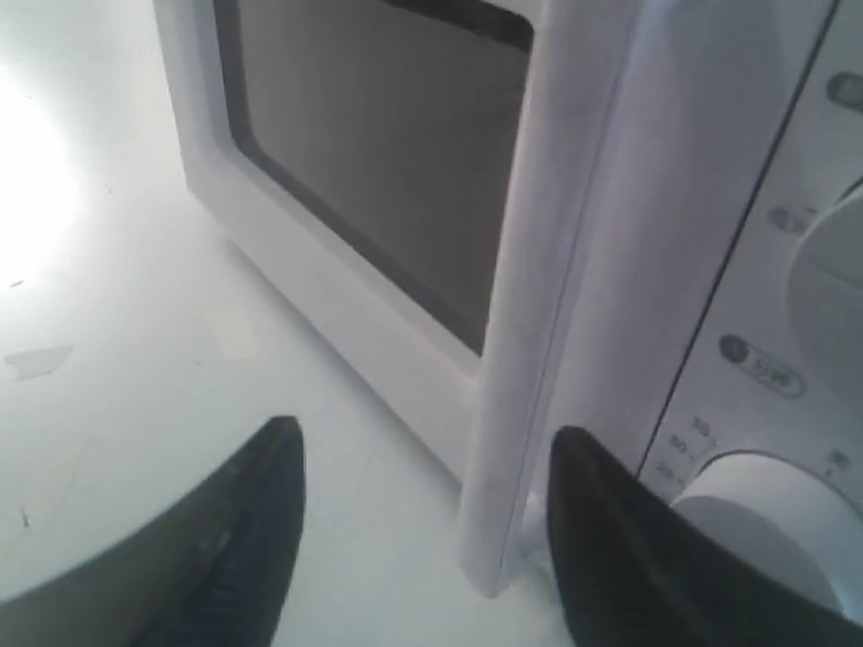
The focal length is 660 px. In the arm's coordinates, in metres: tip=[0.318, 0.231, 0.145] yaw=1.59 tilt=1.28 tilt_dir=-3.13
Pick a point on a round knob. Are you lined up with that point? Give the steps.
Round knob: pixel (757, 504)
Going straight down, the gripper lands: below the picture
Gap right in the picture ≈ 0.073 m
Gap up in the picture ≈ 0.012 m
Picture right, in the arm's axes = (cos(yaw), sin(yaw)) = (cos(1.59), sin(1.59)) = (-0.019, 1.000)
Picture up, in the arm's axes = (-sin(yaw), cos(yaw)) = (-1.000, -0.019)
Move = gap right × picture right + gap up × picture up = 0.073 × (-0.019, 1.000) + 0.012 × (-1.000, -0.019) = (-0.013, 0.073) m
Target = tip + move = (0.318, 0.231) + (-0.013, 0.073) = (0.305, 0.304) m
Length of the move = √((-0.013)² + 0.073²) = 0.074 m
Lined up (within 0.02 m)? 0.074 ≥ 0.02, so no
